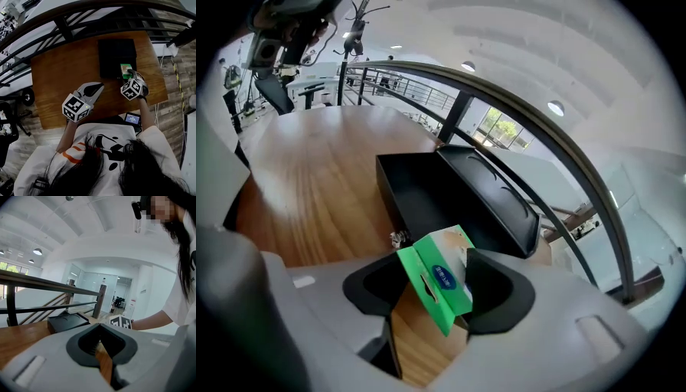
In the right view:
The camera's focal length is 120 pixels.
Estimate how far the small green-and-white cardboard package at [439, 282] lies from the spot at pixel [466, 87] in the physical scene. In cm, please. I get 56.7 cm.
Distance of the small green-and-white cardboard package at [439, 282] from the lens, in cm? I'd estimate 7.6 cm.
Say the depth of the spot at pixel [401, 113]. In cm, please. It's roughly 52.0 cm from the lens.
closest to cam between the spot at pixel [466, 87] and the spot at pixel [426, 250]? The closer one is the spot at pixel [426, 250].
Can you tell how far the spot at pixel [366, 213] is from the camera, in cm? 15.5 cm or so.
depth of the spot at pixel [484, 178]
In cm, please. The spot at pixel [484, 178] sits about 22.6 cm away.
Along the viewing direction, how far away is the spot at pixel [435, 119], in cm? I'd estimate 53.0 cm.
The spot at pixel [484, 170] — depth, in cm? Roughly 24.8 cm from the viewpoint.
